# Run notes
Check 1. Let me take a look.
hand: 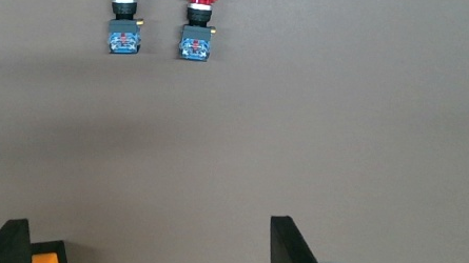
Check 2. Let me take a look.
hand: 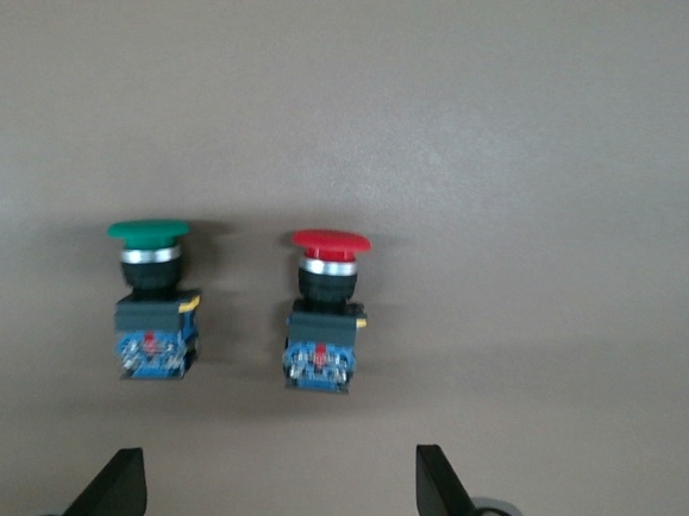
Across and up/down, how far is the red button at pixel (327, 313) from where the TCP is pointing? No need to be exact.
20 millimetres right, 39 millimetres up

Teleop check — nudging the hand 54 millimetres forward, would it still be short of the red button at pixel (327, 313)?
Yep

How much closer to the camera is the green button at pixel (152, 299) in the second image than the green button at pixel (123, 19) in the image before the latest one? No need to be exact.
251 millimetres

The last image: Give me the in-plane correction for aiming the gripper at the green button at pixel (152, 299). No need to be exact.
68 millimetres left, 46 millimetres up

